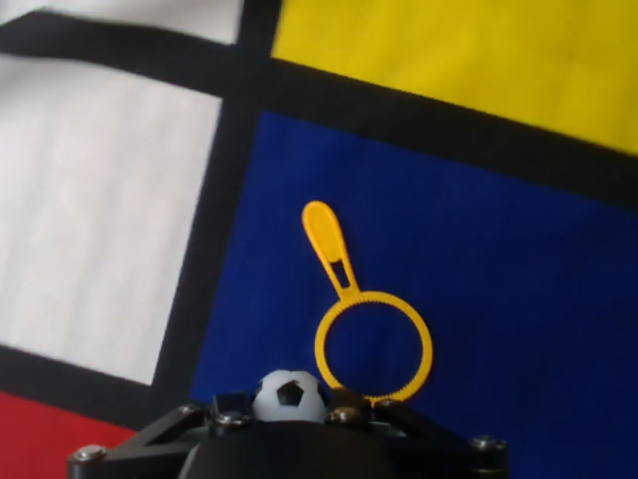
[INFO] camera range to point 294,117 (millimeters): 306
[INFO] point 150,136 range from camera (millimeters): 309
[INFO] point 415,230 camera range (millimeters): 310
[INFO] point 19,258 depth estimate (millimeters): 318
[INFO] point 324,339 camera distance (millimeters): 317
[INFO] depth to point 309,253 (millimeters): 313
